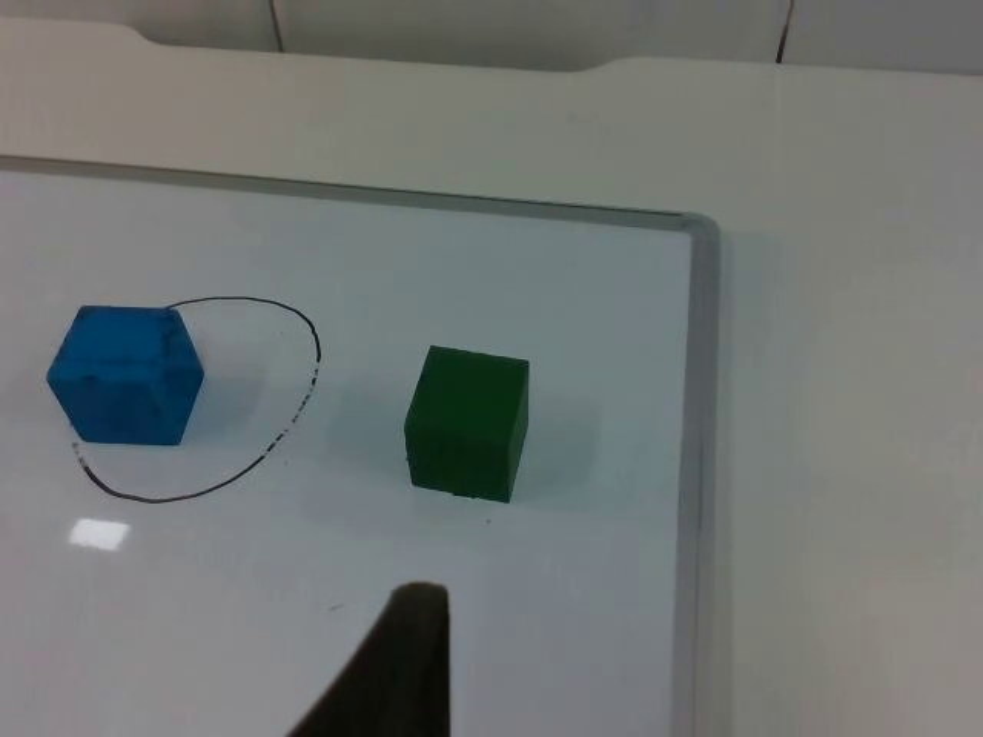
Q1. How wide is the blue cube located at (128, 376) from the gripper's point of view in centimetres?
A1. 7.6 centimeters, roughly.

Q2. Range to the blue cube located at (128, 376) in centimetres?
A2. 42.9 centimeters.

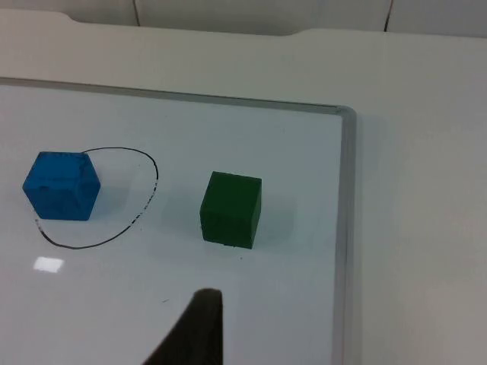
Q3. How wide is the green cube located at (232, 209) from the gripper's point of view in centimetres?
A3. 5.6 centimeters, roughly.

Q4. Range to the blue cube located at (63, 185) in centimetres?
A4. 43.0 centimeters.

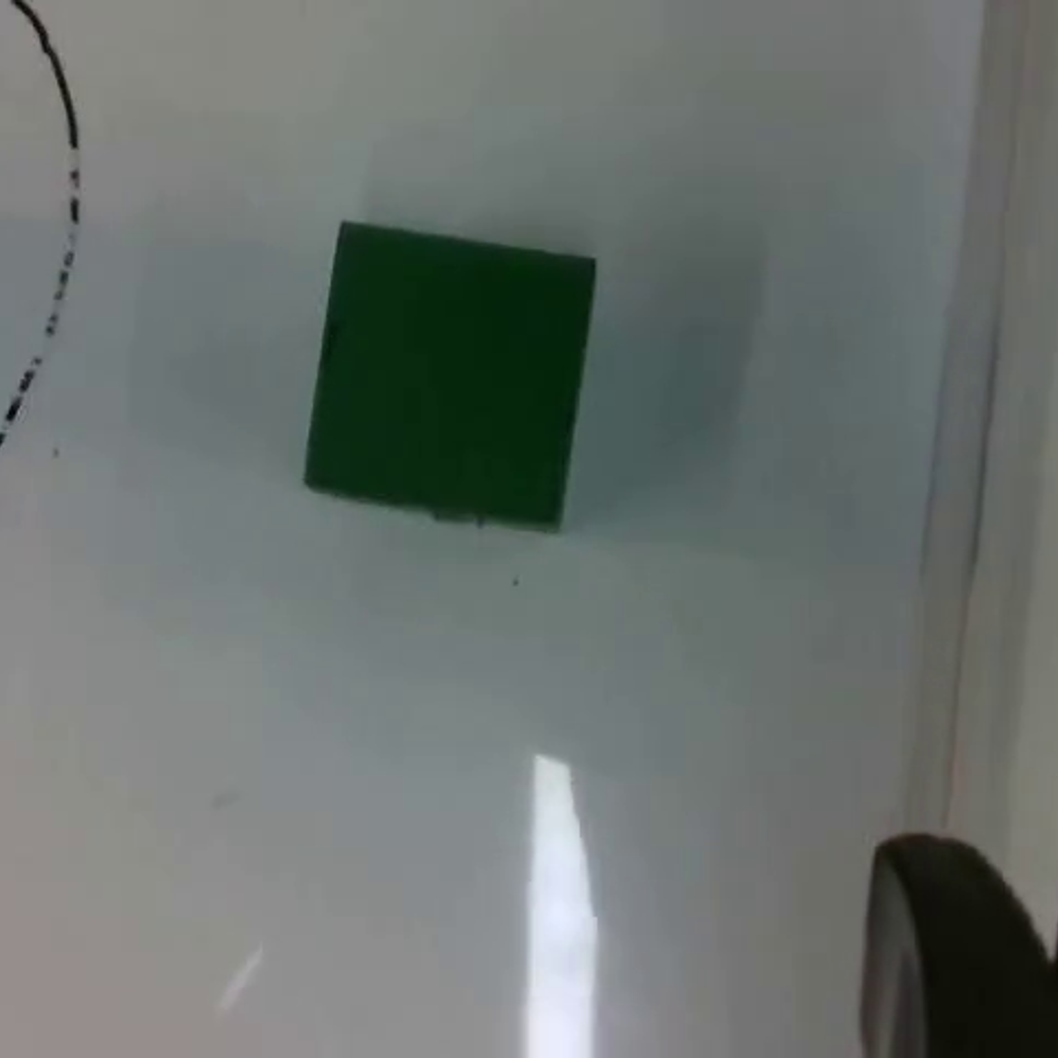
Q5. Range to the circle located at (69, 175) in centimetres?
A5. 30.3 centimeters.

